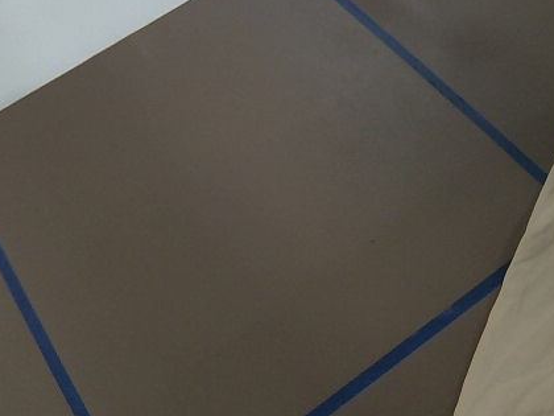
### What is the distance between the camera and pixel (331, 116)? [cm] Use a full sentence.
The camera is separated from pixel (331, 116) by 55.4 cm.

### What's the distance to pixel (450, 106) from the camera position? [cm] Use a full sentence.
Pixel (450, 106) appears at a camera distance of 55.2 cm.

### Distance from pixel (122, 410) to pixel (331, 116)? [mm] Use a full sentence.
The vector from pixel (331, 116) to pixel (122, 410) has a length of 302 mm.

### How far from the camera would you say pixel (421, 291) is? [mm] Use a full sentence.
Seen from the camera, pixel (421, 291) lies at a depth of 480 mm.

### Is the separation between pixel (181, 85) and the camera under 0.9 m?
Yes

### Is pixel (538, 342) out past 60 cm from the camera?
No

